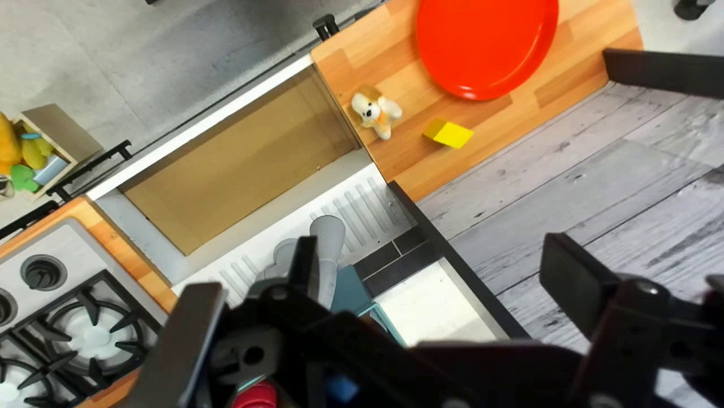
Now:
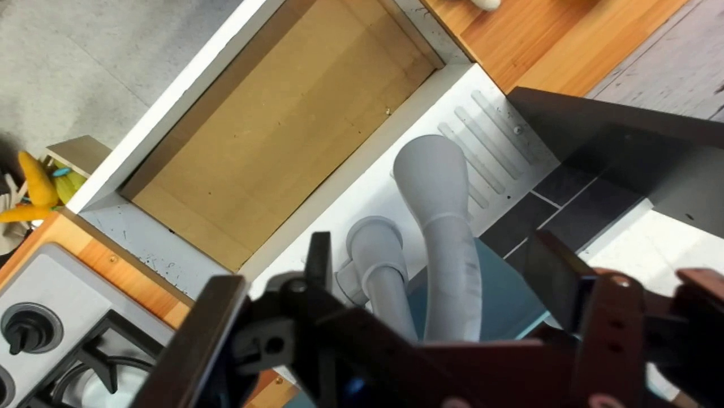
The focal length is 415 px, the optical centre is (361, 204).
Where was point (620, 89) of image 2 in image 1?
[447, 196]
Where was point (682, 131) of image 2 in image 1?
[435, 240]
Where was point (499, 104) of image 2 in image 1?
[382, 187]
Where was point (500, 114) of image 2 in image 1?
[382, 193]
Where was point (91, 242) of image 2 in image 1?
[100, 222]
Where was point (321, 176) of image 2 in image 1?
[265, 199]
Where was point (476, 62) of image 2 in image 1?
[373, 161]
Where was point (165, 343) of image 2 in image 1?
[137, 297]
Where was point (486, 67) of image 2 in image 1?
[378, 166]
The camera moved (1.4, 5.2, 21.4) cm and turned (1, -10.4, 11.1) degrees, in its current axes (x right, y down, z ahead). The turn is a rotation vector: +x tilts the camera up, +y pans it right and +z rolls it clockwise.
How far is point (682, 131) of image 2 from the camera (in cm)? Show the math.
Match in image 1: (435, 240)
Lens distortion: small
Without the rotation = (435, 240) rotated by (-1, 10.4, -11.1) degrees = (523, 226)
Shift in x = 523 - 682 = -159 px
Pixels from centre = 523 - 361 = 162 px
Depth = (focal length * move right - pixels from centre * move ahead) / shift = (415 * 1.4 - 162 * 21.4) / (-159) = (581 - 3466.8) / (-159) = -2885.8 / (-159) = 18.1 cm
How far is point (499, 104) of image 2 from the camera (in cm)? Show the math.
Match in image 1: (382, 187)
Lens distortion: small
Without the rotation = (382, 187) rotated by (-1, 10.4, -11.1) degrees = (455, 183)
Shift in y = 183 - 104 = 79 px
Pixels from centre = 183 - 204 = -21 px
Depth = (focal length * move down - pixels from centre * move ahead) / shift = (415 * 5.2 - (-21) * 21.4) / 79 = (2158 - (-449.4)) / 79 = 2607.4 / 79 = 33.0 cm
